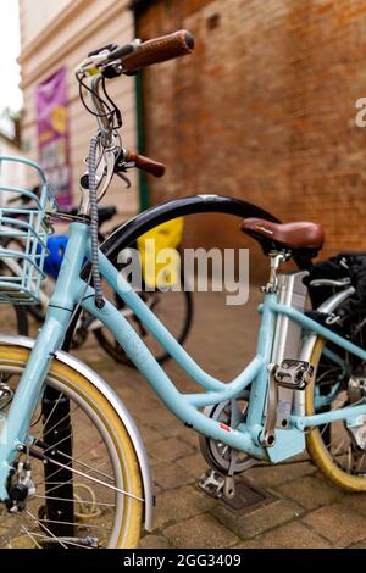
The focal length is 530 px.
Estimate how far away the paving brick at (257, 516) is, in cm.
216.8
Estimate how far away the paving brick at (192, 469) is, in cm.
262.0
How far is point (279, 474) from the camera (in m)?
2.537
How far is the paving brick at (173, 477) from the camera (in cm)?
251.0
